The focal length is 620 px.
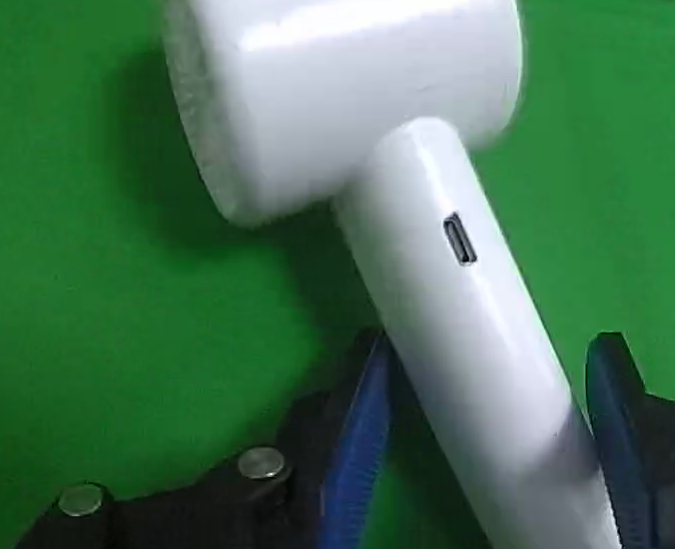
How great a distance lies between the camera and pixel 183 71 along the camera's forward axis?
104mm

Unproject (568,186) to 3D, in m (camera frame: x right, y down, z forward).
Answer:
(0.061, -0.023, 0.154)

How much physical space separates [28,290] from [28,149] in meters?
0.031

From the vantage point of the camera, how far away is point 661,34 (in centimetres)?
18.2

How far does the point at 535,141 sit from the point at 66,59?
122mm

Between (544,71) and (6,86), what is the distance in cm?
14.4

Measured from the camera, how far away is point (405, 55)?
9.5 cm

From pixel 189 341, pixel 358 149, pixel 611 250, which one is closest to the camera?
pixel 358 149

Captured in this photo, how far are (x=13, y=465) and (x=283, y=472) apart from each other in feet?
0.213

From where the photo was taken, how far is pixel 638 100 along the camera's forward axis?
17.0 centimetres

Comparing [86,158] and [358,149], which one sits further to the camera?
[86,158]

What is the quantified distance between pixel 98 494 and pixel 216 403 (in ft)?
0.140

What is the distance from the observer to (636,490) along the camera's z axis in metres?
0.076

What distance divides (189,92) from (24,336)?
6.0 cm

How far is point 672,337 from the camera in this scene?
149 mm

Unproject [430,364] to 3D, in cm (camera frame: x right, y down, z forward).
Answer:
(1.6, 1.6, 10.6)

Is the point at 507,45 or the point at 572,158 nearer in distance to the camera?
the point at 507,45

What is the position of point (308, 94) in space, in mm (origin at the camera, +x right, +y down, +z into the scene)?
(-5, -27, 92)

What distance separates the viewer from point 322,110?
0.308 ft

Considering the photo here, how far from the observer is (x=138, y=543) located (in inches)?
3.01

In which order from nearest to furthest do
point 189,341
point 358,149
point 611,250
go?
point 358,149, point 189,341, point 611,250

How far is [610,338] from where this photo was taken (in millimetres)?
106

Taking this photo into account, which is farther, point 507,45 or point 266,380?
point 266,380
